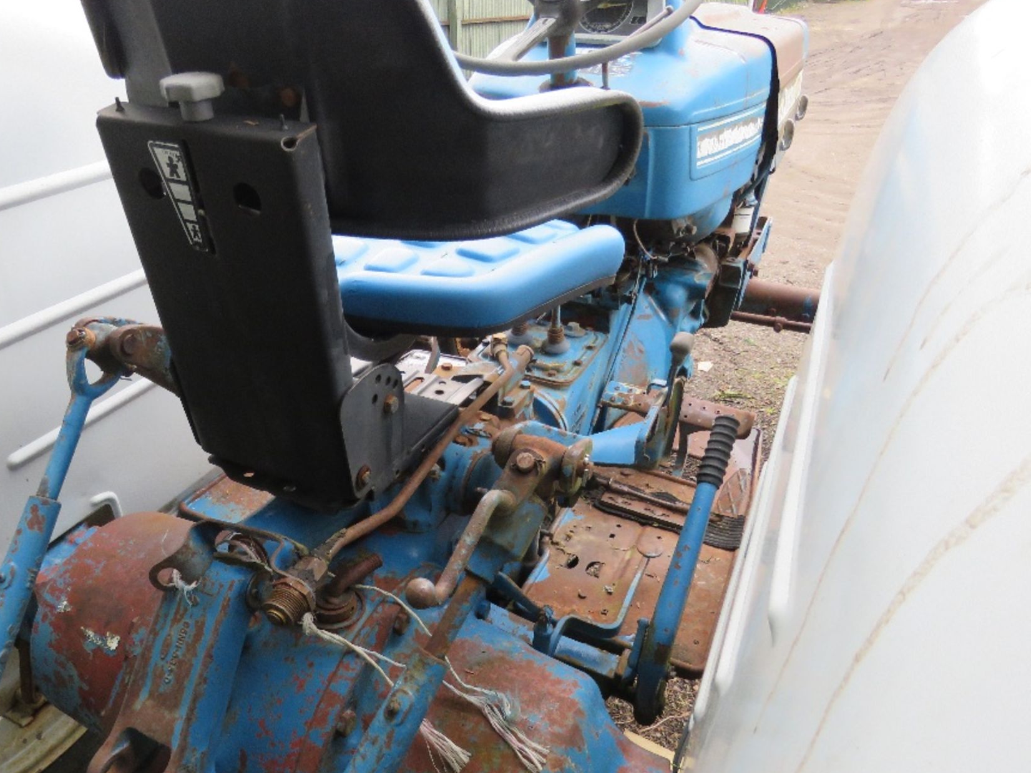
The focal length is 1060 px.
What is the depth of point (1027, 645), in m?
0.680
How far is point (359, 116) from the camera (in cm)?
108.6
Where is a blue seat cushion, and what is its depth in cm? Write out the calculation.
Position in the image: (472, 277)
Edges: (342, 294), (623, 257)
Size in pixels = sqrt((623 - 342)**2 + (294 - 257)**2) = 283 px
True size ~ 37.1 cm
Depth = focal length * true size / size in pixels = 1060 * 37.1 / 283 = 139.0 cm
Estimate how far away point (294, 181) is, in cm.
106.9
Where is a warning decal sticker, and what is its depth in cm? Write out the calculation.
Position in the image: (180, 191)
Edges: (161, 141), (206, 251)
Size in pixels = sqrt((206 - 161)**2 + (251 - 141)**2) = 119 px
True size ~ 12.6 cm
Depth = focal length * true size / size in pixels = 1060 * 12.6 / 119 = 112.2 cm
